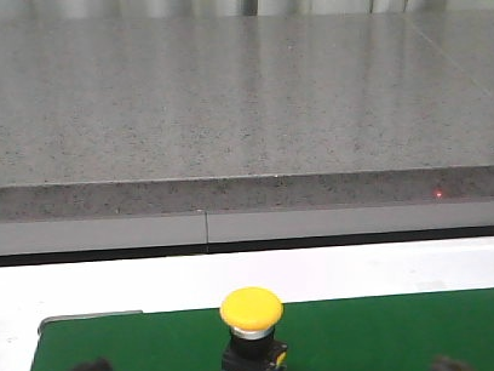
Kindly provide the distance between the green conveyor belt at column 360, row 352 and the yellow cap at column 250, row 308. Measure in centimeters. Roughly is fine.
The distance is about 11 centimeters.

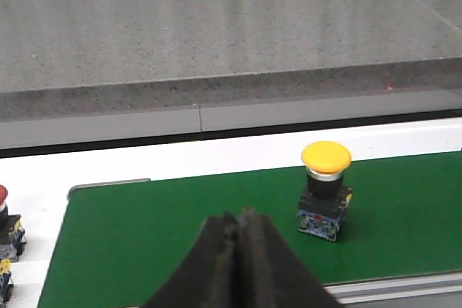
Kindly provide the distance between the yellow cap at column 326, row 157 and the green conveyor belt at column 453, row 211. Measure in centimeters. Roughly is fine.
The distance is about 14 centimeters.

